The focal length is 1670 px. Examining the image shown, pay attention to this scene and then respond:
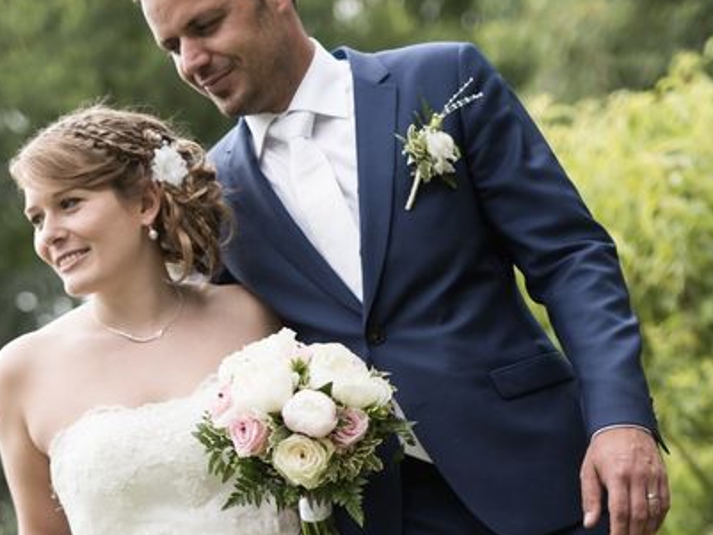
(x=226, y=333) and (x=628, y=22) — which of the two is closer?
(x=226, y=333)

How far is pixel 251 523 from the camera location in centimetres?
350

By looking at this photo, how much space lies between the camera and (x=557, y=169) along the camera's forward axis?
3.44m

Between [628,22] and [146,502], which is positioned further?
[628,22]

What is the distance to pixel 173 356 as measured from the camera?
143 inches

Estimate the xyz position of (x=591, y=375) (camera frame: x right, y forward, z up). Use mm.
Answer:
(446, 3197, -206)

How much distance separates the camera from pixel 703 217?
5313mm

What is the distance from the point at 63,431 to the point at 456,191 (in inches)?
38.6

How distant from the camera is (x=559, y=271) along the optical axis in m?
3.38

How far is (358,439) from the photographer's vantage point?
3.12 metres

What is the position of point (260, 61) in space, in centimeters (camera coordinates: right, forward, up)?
(-20, 355, 44)

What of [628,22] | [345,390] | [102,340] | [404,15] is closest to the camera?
[345,390]

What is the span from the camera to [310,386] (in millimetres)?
3121

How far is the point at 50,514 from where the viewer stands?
12.3 ft

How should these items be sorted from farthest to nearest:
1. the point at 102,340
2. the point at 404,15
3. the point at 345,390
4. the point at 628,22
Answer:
the point at 404,15, the point at 628,22, the point at 102,340, the point at 345,390

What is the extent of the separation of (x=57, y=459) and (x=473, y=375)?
915 millimetres

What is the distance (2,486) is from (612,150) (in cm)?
1565

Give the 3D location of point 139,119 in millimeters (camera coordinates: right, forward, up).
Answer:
(-486, 3730, 331)

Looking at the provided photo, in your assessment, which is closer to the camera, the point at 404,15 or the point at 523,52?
the point at 523,52

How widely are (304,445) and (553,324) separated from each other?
0.61 metres

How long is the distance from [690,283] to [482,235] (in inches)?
87.9

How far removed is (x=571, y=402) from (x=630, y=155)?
7.30 ft

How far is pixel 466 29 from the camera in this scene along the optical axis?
22543mm
